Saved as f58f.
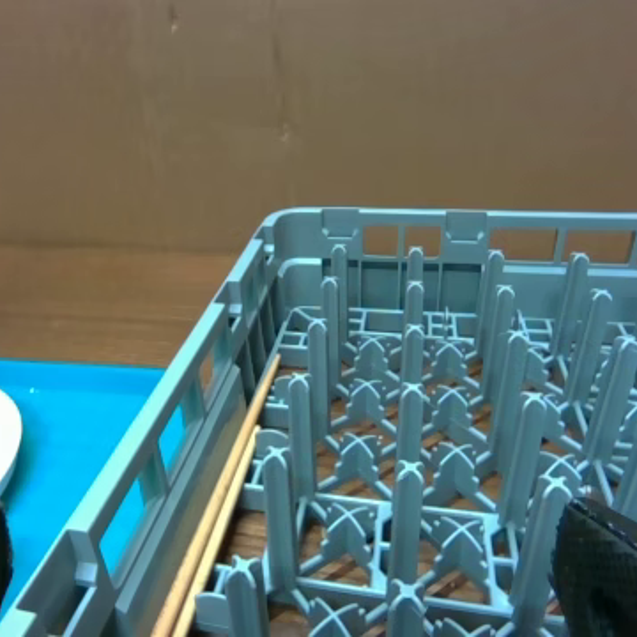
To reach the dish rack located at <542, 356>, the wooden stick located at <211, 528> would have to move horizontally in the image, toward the right.
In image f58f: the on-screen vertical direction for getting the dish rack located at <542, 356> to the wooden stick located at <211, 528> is down
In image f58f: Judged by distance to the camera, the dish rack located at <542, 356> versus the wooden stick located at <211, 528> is farther.
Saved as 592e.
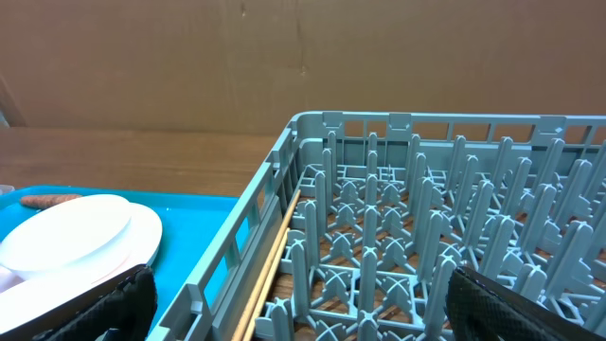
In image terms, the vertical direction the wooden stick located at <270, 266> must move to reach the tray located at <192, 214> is up.
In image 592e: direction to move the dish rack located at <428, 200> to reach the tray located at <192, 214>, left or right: left
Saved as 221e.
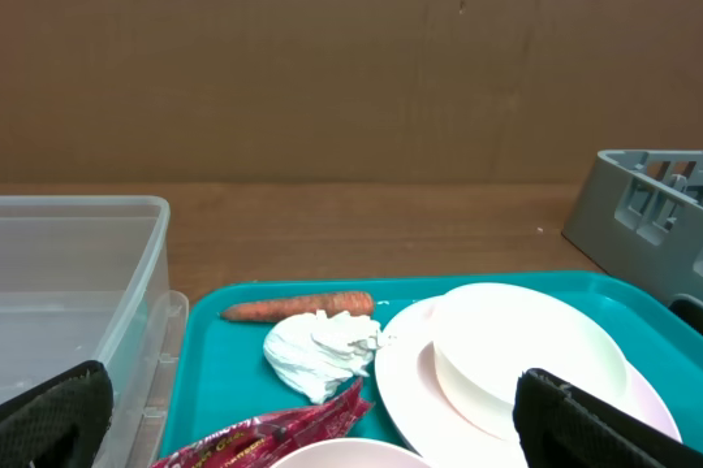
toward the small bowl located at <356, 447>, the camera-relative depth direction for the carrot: closer
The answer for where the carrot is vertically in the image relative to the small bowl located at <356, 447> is up.
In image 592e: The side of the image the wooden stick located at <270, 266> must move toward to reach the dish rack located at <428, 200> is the right.
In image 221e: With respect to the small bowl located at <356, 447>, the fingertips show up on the left side of the frame.
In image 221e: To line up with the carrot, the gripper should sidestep left.
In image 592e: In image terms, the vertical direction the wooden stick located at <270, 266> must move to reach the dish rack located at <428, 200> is up.
